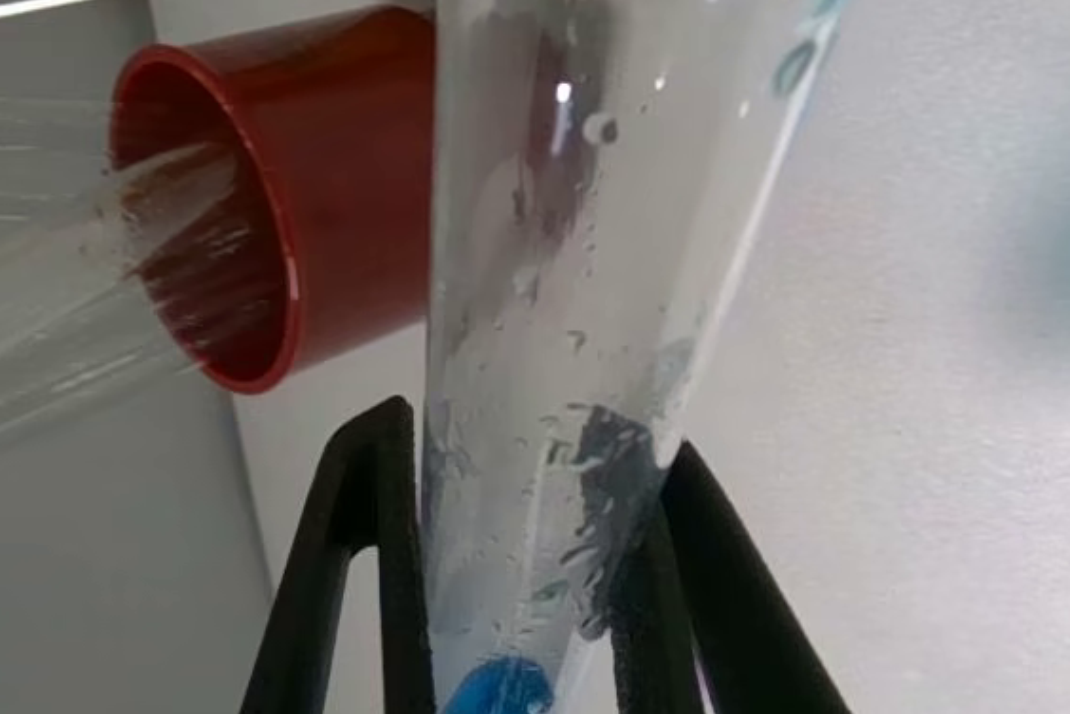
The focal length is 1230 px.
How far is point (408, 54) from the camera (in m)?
0.283
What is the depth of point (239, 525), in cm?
54.6
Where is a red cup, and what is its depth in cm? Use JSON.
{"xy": [310, 92], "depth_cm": 26.2}
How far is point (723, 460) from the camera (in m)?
0.308
